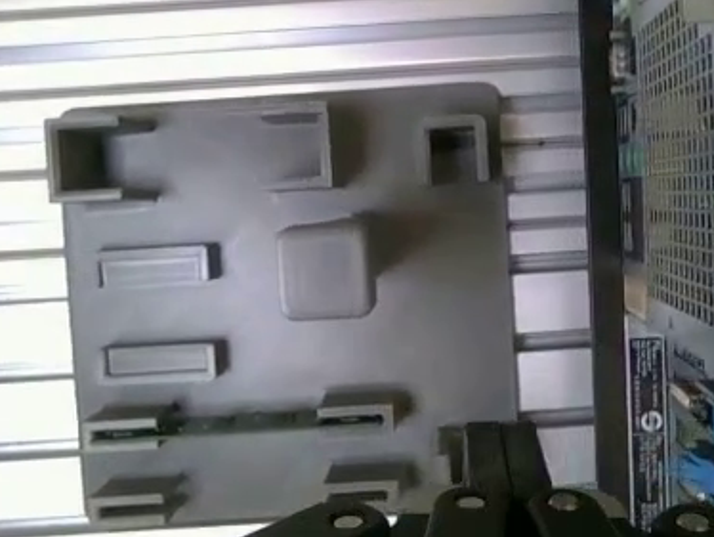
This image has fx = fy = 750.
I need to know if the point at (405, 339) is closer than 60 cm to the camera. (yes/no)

Yes.

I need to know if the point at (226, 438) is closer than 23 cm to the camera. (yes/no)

No.

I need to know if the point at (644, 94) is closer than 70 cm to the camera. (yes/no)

Yes.

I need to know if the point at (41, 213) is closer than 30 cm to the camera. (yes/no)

No.

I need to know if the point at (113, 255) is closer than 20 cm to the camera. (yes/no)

No.

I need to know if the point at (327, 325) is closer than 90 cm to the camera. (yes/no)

Yes.

